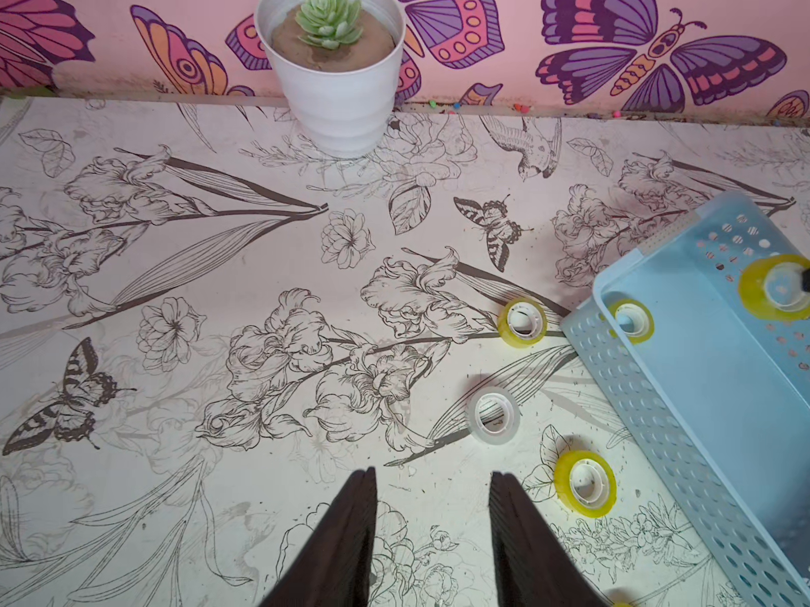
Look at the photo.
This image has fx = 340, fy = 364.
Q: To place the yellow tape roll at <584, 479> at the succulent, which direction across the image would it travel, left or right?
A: Left
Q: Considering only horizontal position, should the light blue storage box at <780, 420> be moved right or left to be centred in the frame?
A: Left
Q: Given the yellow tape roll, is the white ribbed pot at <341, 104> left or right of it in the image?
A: Left
